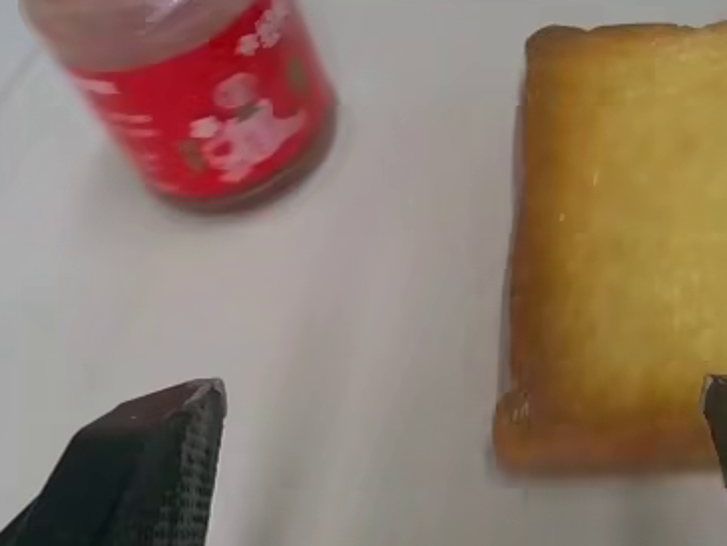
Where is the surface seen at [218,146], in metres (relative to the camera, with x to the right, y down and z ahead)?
(-0.034, -0.029, 0.188)

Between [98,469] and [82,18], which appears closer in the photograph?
[98,469]

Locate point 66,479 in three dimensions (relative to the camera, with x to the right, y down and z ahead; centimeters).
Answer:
(-2.7, 1.9, 7.0)

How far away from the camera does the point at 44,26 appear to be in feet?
0.545

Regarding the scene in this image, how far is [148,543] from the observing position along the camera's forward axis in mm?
73

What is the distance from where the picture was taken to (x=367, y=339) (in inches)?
7.00

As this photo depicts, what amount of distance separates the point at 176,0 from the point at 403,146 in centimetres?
7.0

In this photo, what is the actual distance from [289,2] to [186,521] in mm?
131

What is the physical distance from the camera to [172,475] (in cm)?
8.2

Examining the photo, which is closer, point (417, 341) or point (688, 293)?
point (688, 293)

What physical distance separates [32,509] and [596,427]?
3.48 inches

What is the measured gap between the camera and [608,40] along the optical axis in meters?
0.177

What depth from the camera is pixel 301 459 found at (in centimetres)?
16.4

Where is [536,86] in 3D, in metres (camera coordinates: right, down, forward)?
(0.038, -0.041, 0.174)

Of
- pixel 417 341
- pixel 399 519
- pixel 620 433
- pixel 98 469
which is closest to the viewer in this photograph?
pixel 98 469

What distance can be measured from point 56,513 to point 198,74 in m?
0.124

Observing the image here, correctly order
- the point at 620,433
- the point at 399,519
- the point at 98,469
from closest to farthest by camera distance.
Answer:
the point at 98,469, the point at 620,433, the point at 399,519

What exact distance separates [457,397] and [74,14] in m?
0.108

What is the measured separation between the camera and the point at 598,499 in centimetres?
14.4

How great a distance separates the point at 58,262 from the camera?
218 mm

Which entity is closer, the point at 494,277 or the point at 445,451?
the point at 445,451

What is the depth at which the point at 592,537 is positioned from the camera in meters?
0.140
